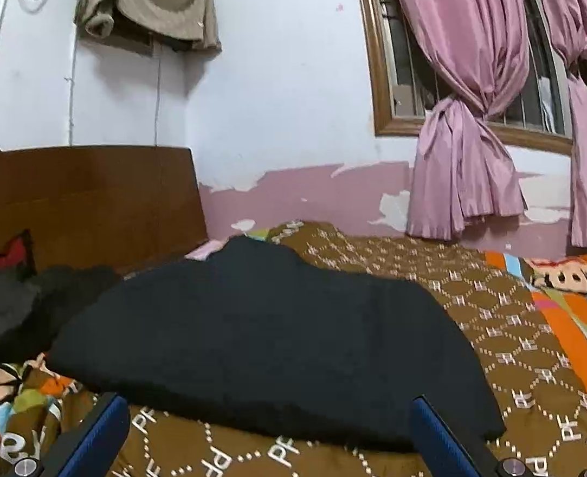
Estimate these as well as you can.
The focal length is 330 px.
Question: Which is nearer in depth, pixel (292,443) or pixel (446,432)?
1: pixel (446,432)
2: pixel (292,443)
Answer: 1: pixel (446,432)

Question: What's the depth to pixel (185,54)?
1: 2.949 m
2: 1.541 m
Answer: 2: 1.541 m

Question: If I drew a straight line from pixel (185,54) to pixel (249,341), how long would it be?
1: 1.028 m
2: 1.748 m
Answer: 2: 1.748 m

Question: Relative to the camera, is pixel (252,432) nearer than pixel (176,243)?
1: Yes
2: No
Answer: 1: Yes

Question: How far would I have to move to get from pixel (252,432) to pixel (292,443) in a straight line?
1: 0.043 m
2: 0.066 m
Answer: 1: 0.043 m

Question: Pixel (249,341) is how far from the camera?
1: 0.151 m
2: 0.107 m
3: 0.302 m
4: 0.214 m
Answer: 3: 0.302 m

Question: Guess how far pixel (512,242) is from the lens.
1: 1.924 m
2: 1.195 m
Answer: 2: 1.195 m

Question: How far apart are pixel (512,242) and pixel (446,432) in real space, point to point?
1: 0.656 m
2: 0.139 m
3: 1.424 m
4: 0.302 m
Answer: 3: 1.424 m

